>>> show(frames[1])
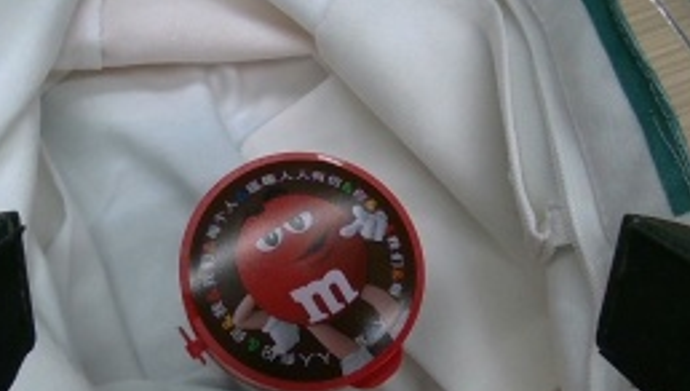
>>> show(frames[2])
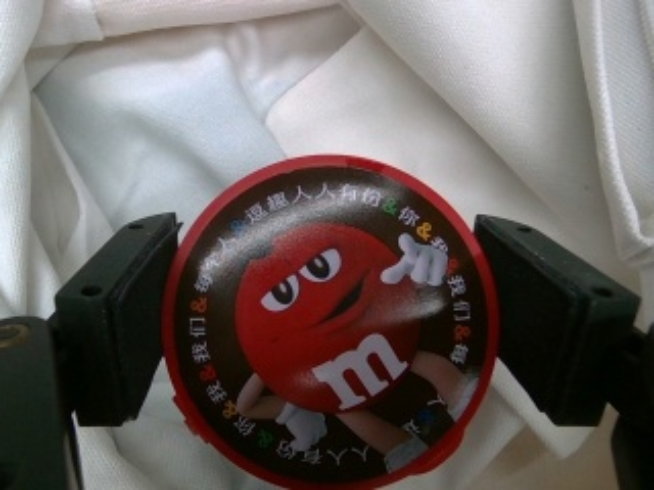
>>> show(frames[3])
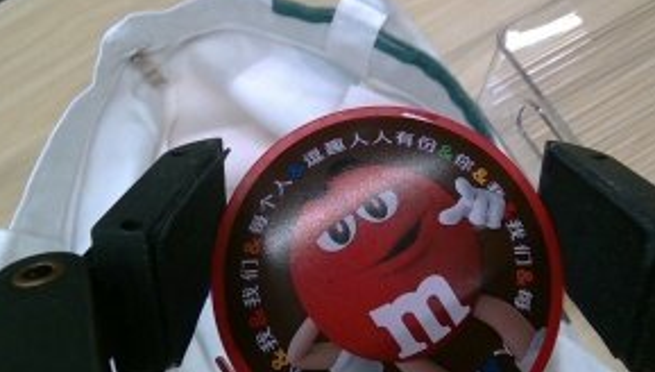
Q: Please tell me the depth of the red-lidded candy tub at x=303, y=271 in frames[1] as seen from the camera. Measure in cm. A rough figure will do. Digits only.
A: 15
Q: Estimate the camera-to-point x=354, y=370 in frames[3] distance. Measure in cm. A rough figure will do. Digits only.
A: 7
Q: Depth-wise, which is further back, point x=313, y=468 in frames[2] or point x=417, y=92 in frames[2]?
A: point x=417, y=92 in frames[2]
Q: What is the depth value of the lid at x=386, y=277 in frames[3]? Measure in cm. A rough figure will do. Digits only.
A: 8
